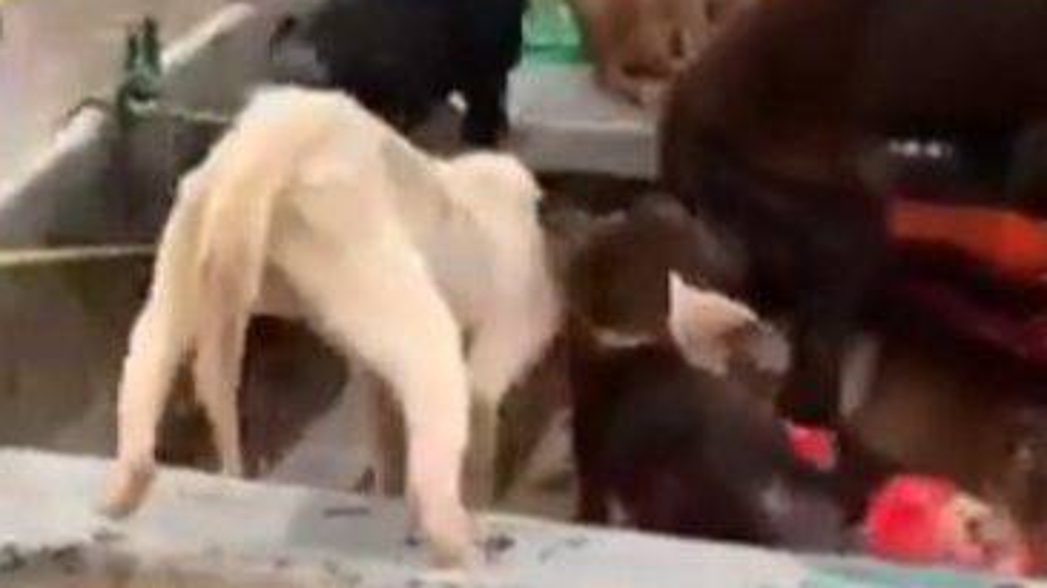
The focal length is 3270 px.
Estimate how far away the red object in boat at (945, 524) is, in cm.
291.6
